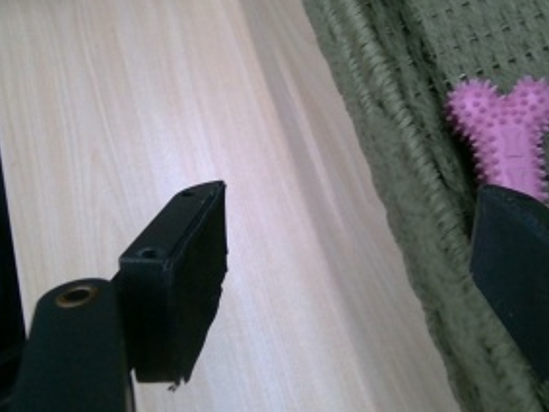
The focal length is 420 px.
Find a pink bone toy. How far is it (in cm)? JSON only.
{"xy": [509, 137], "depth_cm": 21.0}
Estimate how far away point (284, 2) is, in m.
0.29
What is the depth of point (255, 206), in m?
0.26
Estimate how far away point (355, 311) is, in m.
0.23
